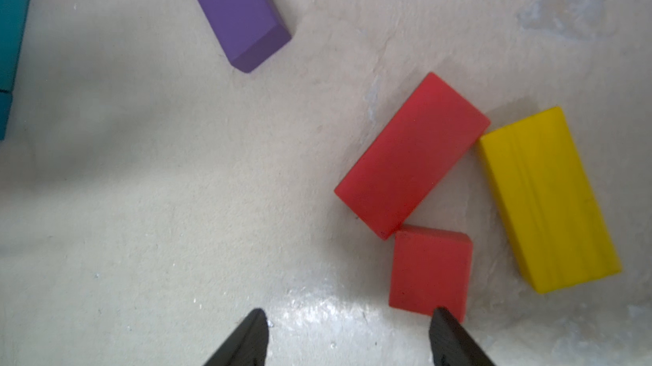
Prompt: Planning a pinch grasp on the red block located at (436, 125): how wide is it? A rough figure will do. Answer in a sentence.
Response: The width across the red block located at (436, 125) works out to 1 inch.

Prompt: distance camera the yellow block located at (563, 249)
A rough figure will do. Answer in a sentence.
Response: In camera coordinates, the yellow block located at (563, 249) has a depth of 4 inches.

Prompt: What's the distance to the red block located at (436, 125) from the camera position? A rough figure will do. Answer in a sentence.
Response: From where the picture was taken, the red block located at (436, 125) is about 4 inches away.

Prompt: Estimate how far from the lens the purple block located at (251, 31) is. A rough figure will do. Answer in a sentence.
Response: In camera coordinates, the purple block located at (251, 31) has a depth of 5 inches.

